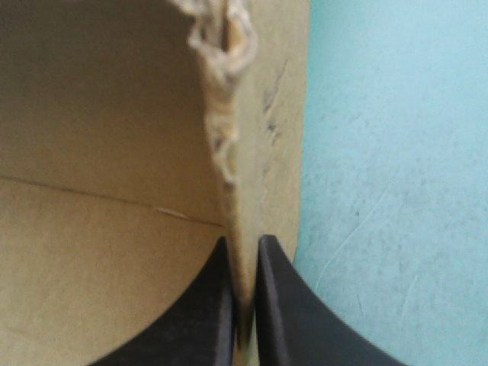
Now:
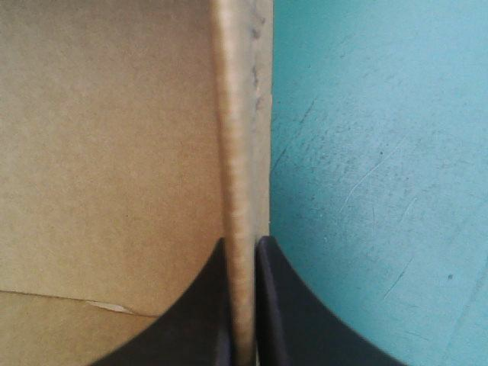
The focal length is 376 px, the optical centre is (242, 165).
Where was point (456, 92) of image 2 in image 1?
[442, 130]
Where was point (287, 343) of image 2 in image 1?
on the gripper
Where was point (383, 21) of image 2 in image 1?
[338, 58]
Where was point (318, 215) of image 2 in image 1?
hidden
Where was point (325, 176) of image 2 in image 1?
hidden
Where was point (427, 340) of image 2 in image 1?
out of view
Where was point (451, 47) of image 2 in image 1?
[424, 80]
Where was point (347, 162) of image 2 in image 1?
[312, 228]
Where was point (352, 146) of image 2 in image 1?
[317, 206]
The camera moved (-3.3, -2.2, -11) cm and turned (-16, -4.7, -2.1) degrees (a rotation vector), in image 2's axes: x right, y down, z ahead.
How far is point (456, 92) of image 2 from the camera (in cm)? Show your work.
Same point in image 1: (442, 130)
Lens distortion: small
Corrected for the turn = (442, 130) rotated by (16, 4.7, 2.1) degrees = (503, 23)
Parallax in y = 23 - 92 = -69 px
Pixels from centre = 23 - 165 = -142 px
Depth = (focal length × move down - pixels from centre × move ahead) / parallax = (376 × (-2.2) - (-142) × (-11)) / (-69) = (-827.2 - 1562) / (-69) = -2389.2 / (-69) = 34.6 cm
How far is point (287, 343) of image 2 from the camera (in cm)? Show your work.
Same point in image 1: it moves with the camera, so can't triangulate
Depth ≈ 6.6 cm
